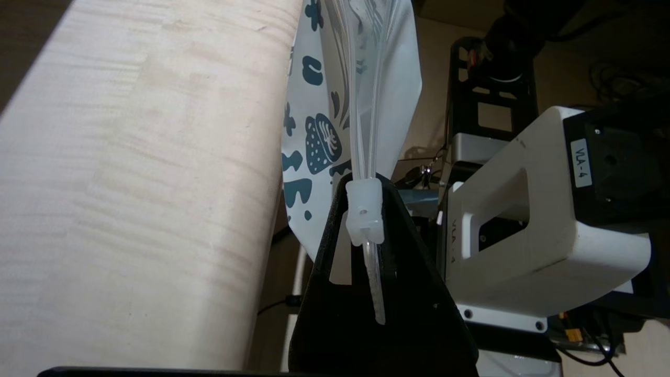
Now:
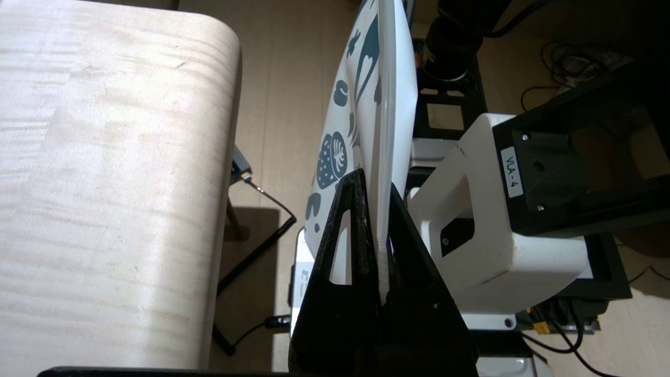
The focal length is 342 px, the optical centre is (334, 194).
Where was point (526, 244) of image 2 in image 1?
[590, 234]
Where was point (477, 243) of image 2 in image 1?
[530, 233]
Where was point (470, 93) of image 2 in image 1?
[523, 97]
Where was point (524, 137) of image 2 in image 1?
[597, 131]
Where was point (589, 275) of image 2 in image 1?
[629, 290]
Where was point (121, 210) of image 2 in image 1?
[199, 154]
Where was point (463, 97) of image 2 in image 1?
[515, 99]
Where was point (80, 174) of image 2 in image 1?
[165, 117]
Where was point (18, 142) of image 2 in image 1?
[113, 81]
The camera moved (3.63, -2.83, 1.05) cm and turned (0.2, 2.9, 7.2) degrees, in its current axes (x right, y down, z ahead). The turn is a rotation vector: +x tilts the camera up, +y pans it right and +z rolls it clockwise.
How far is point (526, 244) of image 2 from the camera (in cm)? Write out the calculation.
Same point in image 1: (590, 234)
Lens distortion: small
Corrected for the turn = (590, 234) rotated by (-0.2, -2.9, -7.2) degrees = (567, 204)
Disparity in x = 567 - 526 = 41 px
Pixels from centre = 567 - 334 = 233 px
Depth = (focal length * move right - pixels from centre * move ahead) / disparity = (342 * 3.63 - 233 * 1.05) / 41 = (1241.46 - 244.65) / 41 = 996.81 / 41 = 24.3 cm
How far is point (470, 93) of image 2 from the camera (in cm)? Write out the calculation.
Same point in image 1: (523, 97)
Lens distortion: small
Corrected for the turn = (523, 97) rotated by (-0.2, -2.9, -7.2) degrees = (488, 79)
Disparity in x = 488 - 470 = 18 px
Pixels from centre = 488 - 334 = 154 px
Depth = (focal length * move right - pixels from centre * move ahead) / disparity = (342 * 3.63 - 154 * 1.05) / 18 = (1241.46 - 161.7) / 18 = 1079.76 / 18 = 60.0 cm
